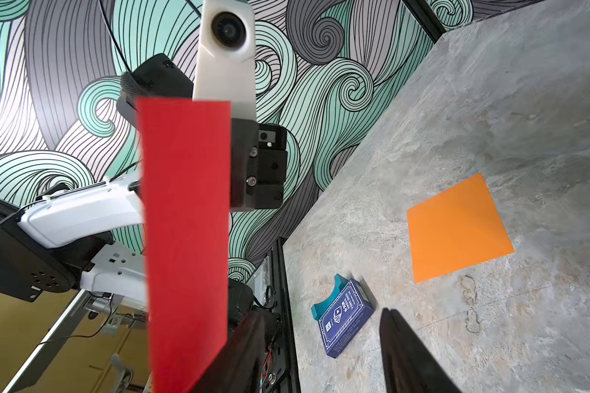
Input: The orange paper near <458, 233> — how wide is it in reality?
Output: 11 centimeters.
